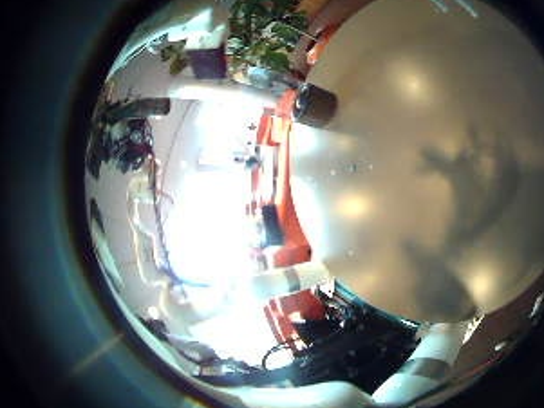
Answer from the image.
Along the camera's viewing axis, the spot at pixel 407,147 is 0.117 m out.
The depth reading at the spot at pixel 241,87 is 0.248 m.
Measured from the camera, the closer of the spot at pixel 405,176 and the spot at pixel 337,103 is the spot at pixel 405,176.
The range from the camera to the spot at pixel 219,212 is 5.128 m.
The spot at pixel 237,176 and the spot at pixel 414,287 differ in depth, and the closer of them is the spot at pixel 414,287.
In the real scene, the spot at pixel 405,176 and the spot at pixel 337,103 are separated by 0.274 m, point to point.
